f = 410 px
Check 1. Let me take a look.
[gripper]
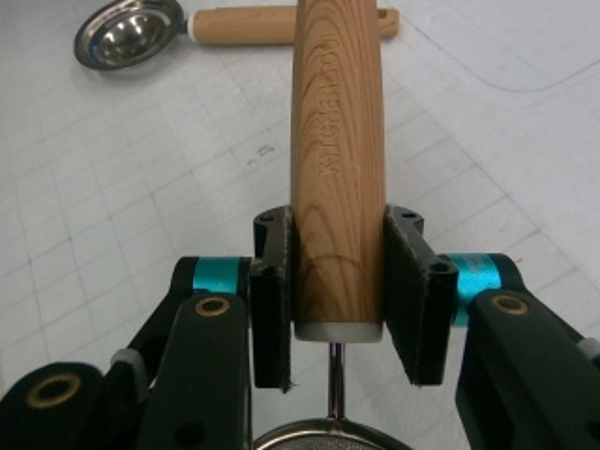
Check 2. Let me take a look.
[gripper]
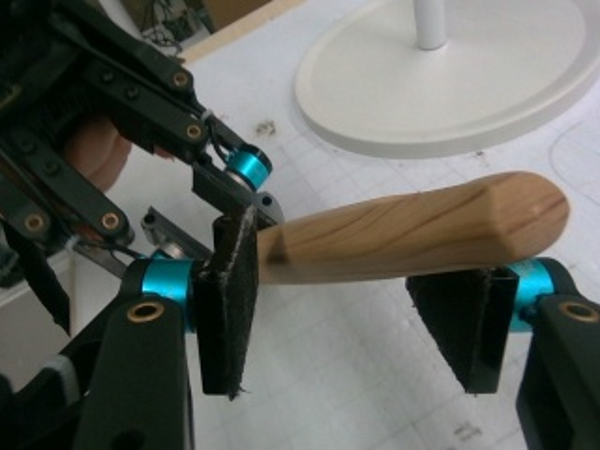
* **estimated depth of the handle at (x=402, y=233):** 7.7 cm
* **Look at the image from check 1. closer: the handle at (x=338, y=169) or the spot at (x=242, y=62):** The handle at (x=338, y=169)
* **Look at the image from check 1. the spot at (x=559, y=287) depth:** 15.9 cm
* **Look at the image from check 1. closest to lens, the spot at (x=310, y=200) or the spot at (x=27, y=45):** The spot at (x=310, y=200)
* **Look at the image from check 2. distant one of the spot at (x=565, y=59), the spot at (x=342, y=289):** The spot at (x=565, y=59)
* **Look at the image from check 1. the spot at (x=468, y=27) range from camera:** 22.5 cm
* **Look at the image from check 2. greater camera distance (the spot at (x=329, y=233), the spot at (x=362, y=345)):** The spot at (x=362, y=345)
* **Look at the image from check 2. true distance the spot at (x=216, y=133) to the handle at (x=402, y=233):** 10.1 cm
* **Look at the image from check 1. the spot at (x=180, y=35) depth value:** 26.5 cm
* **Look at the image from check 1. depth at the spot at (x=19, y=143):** 24.9 cm
